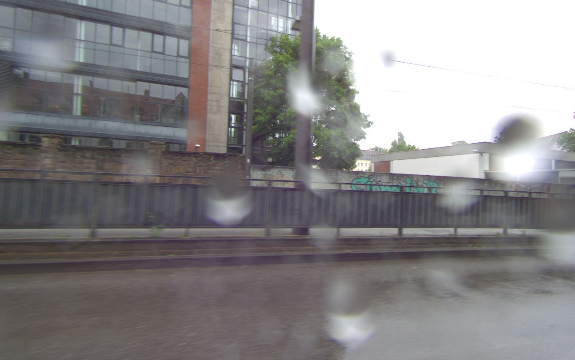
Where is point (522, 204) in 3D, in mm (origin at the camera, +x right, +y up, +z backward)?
(5656, -559, -8105)

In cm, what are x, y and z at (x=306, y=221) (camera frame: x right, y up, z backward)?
(38, -78, -677)

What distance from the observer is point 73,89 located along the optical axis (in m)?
20.3

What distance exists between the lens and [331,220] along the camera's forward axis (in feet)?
23.4

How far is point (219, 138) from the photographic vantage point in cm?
2674

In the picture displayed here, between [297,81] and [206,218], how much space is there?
3.05 m

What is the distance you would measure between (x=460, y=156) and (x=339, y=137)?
12355 millimetres

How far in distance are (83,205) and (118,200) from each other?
0.52 meters

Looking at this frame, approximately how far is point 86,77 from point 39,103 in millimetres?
4722

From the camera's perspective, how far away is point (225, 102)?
2693 centimetres

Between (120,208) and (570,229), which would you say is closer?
(120,208)

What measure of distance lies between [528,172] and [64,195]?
27.0m

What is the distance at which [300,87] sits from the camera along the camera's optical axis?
22.0ft

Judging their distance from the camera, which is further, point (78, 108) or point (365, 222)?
point (78, 108)

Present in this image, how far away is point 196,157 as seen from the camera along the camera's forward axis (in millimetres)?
14992

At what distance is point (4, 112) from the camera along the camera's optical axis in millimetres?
19098

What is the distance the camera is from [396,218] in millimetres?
7180

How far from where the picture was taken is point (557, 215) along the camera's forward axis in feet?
27.5

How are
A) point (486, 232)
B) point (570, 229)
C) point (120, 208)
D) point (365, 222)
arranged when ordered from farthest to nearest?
point (570, 229), point (486, 232), point (365, 222), point (120, 208)

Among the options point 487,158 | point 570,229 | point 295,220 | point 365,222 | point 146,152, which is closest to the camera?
point 295,220

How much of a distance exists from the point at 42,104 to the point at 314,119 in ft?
51.2

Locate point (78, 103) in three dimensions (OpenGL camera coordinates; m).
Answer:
(-12.14, 4.27, -20.47)

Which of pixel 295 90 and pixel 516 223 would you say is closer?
pixel 295 90
